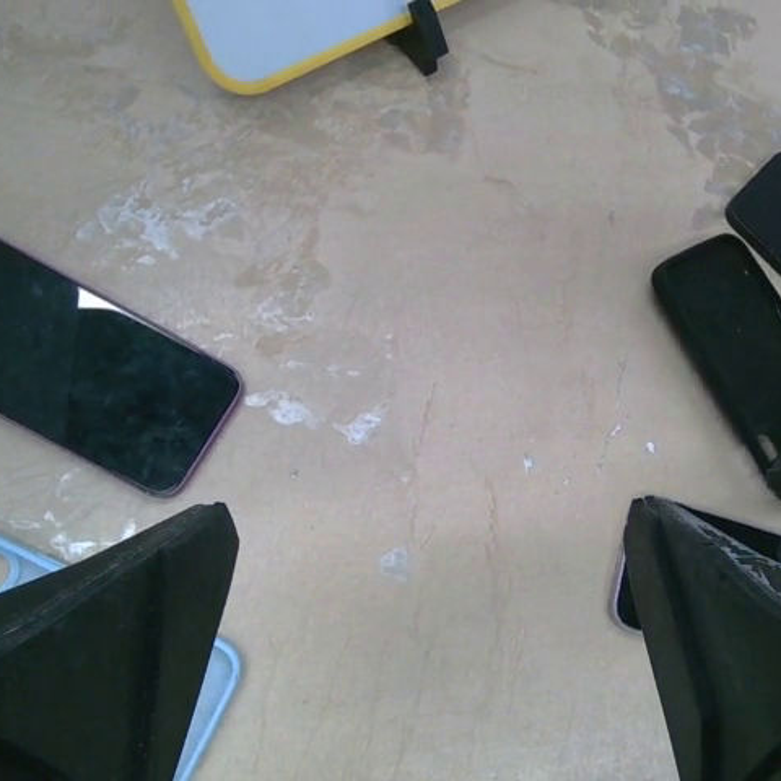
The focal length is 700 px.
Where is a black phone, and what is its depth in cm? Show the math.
Location: (0, 332)
Edges: (27, 426), (99, 297)
Apparent size = sqrt((99 - 27)^2 + (426 - 297)^2) = 148 px
True size: about 6.8 cm
Distance = focal length * true size / apparent size = 700 * 6.8 / 148 = 32.2 cm
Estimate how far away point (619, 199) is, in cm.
41.4
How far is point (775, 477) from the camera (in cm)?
35.0
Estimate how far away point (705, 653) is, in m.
0.111
